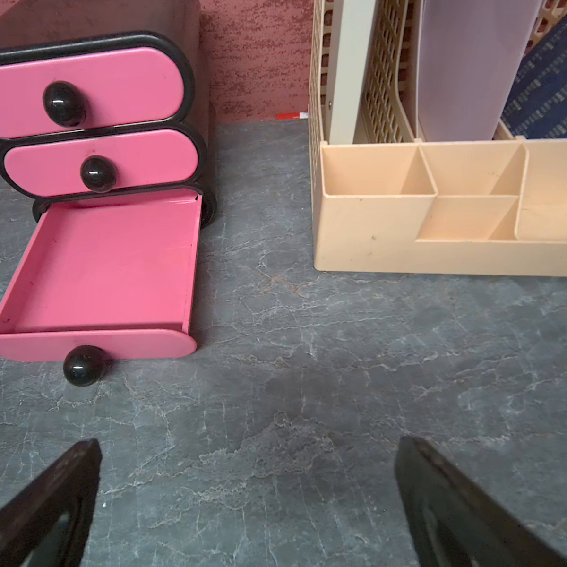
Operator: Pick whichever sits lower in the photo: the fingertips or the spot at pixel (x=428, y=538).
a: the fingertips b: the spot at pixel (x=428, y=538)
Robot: b: the spot at pixel (x=428, y=538)
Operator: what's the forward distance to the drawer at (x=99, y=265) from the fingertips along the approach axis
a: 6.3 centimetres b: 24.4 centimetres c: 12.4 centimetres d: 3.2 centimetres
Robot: b: 24.4 centimetres
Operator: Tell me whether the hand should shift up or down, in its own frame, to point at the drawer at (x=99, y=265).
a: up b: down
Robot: b: down
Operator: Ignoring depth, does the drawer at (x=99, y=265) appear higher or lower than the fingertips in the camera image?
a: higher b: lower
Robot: a: higher
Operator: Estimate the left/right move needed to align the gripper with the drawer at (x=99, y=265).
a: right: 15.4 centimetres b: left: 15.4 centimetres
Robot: b: left: 15.4 centimetres
